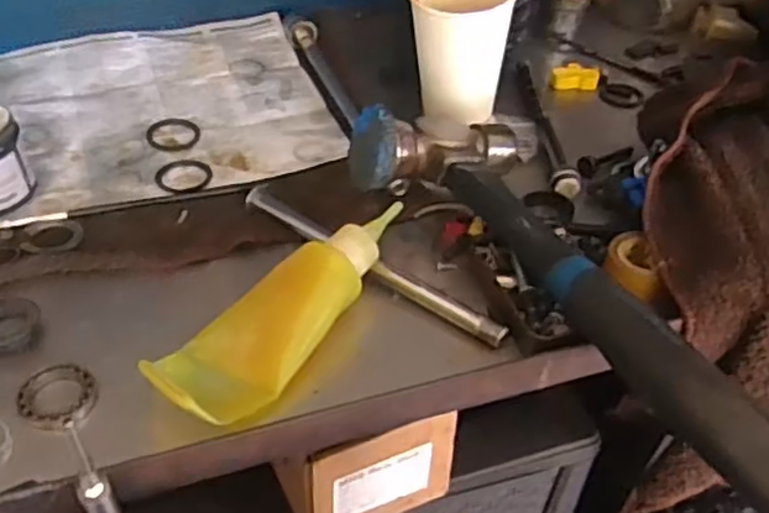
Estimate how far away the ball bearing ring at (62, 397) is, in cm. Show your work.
Opposite edges: (16, 396), (98, 395)
Real size ≈ 3.9 cm
Size in pixels = √((98 - 16)² + (396 - 395)²) = 82 px
Focal length ≈ 770 px
Depth = focal length × real size / size in pixels = 770 × 3.9 / 82 = 36.6 cm
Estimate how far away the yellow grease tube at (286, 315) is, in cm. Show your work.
Opposite edges: (152, 385), (402, 203)
Real size ≈ 16.1 cm
Size in pixels = √((402 - 152)² + (385 - 203)²) = 309 px
Depth = focal length × real size / size in pixels = 770 × 16.1 / 309 = 40.1 cm
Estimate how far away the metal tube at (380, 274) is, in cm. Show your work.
Opposite edges: (248, 193), (504, 342)
Real size ≈ 17.0 cm
Size in pixels = √((504 - 248)² + (342 - 193)²) = 296 px
Depth = focal length × real size / size in pixels = 770 × 17.0 / 296 = 44.2 cm
